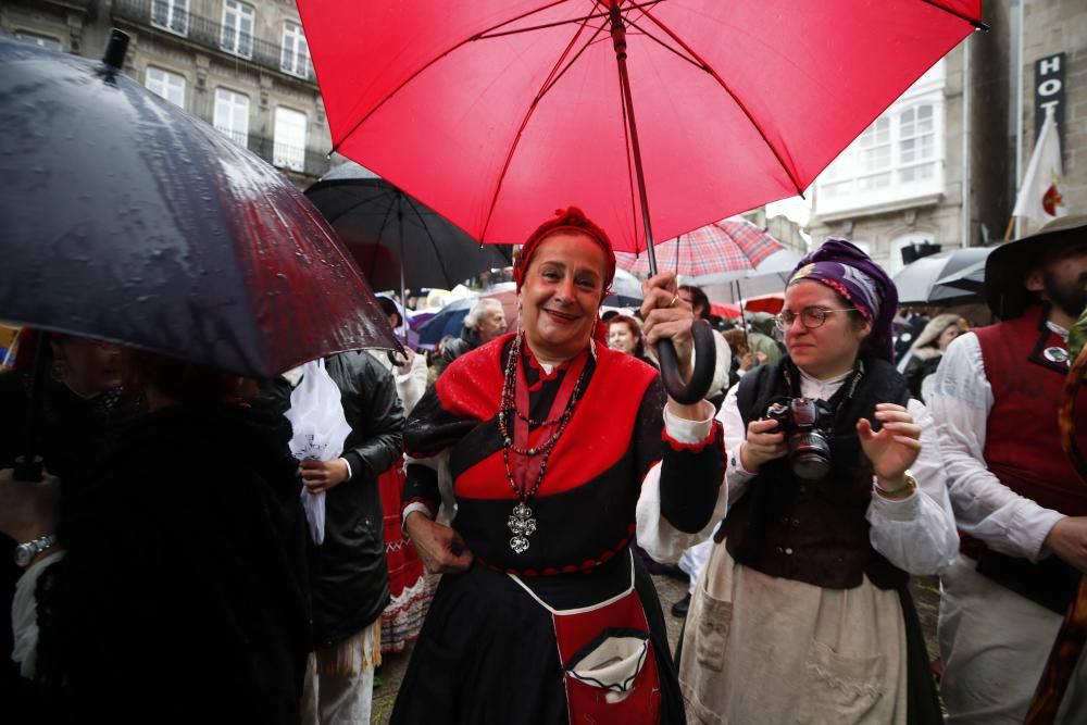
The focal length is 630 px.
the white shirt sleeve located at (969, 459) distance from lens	1.31 meters
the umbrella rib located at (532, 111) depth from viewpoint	1.20 meters
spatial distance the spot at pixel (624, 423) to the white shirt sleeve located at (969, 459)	0.81 meters
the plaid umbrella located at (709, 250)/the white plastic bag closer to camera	the white plastic bag
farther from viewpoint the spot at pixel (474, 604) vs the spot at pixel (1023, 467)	the spot at pixel (1023, 467)
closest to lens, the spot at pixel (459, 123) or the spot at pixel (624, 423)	the spot at pixel (624, 423)
